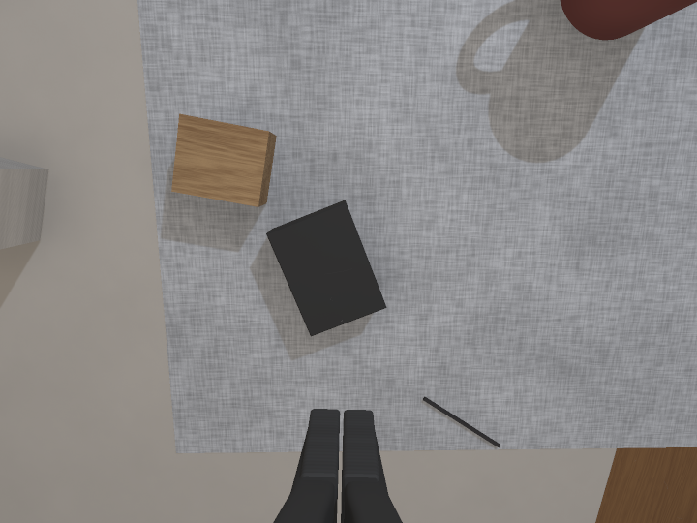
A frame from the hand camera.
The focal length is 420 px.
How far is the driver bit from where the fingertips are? around 24.8 cm
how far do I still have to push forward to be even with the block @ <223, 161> around 16.6 cm
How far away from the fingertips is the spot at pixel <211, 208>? around 22.2 cm
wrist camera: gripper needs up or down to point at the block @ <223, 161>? up
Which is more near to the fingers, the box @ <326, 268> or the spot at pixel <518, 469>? the box @ <326, 268>
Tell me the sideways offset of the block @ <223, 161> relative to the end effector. left by 7.5 cm
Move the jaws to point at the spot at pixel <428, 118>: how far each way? right by 5.6 cm, then up by 9.9 cm
